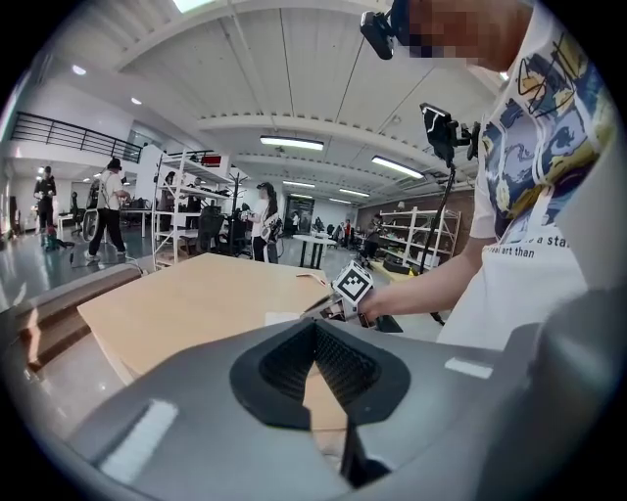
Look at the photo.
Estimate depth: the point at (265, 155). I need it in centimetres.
373 cm
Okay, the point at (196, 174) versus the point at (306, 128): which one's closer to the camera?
the point at (306, 128)
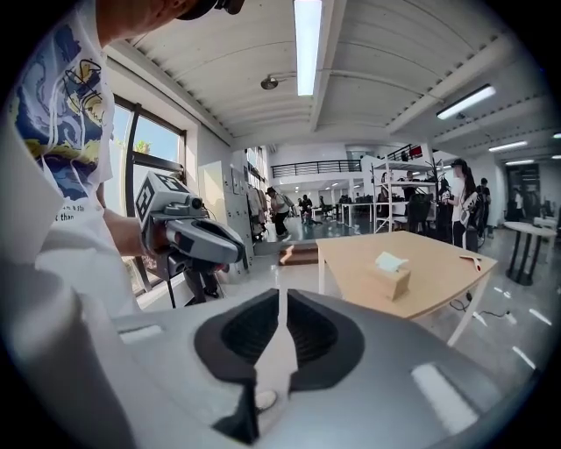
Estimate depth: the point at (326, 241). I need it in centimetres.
117 cm
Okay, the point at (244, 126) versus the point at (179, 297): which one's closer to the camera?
the point at (179, 297)
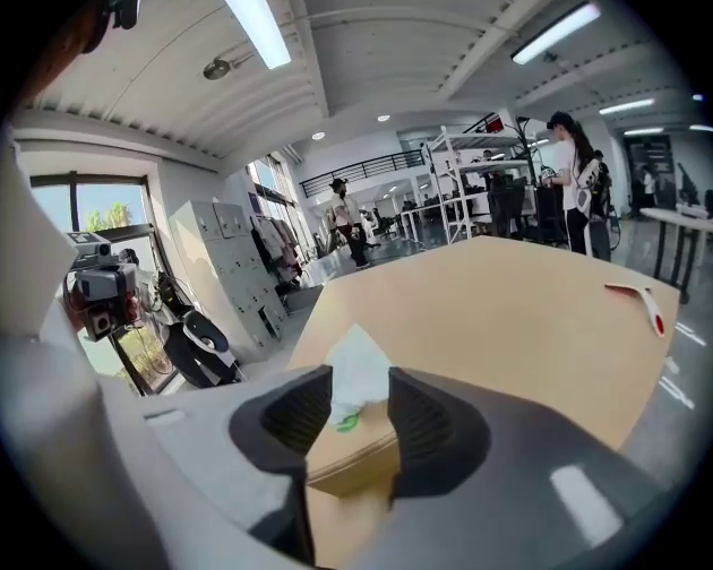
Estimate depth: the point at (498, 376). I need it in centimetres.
19 cm
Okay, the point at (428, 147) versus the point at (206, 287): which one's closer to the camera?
the point at (206, 287)
